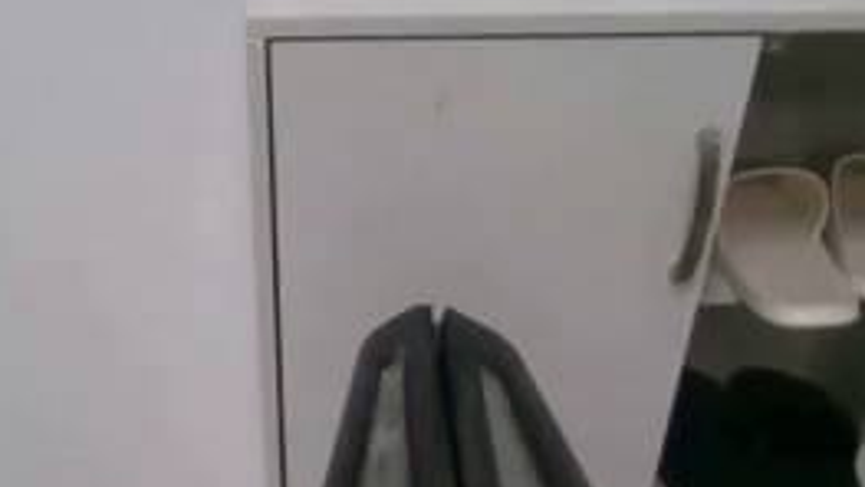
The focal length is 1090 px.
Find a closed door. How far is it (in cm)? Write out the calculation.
Pixel: (501, 281)
Edge pixels: (276, 309), (697, 305)
Apparent size = √((697 - 276)² + (309 - 305)²) = 421 px
Physical size ≈ 22.9 cm
Depth = focal length × physical size / apparent size = 1090 × 22.9 / 421 = 59.3 cm
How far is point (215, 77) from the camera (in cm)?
76.8
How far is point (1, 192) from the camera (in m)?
0.813
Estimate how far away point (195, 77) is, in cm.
76.9
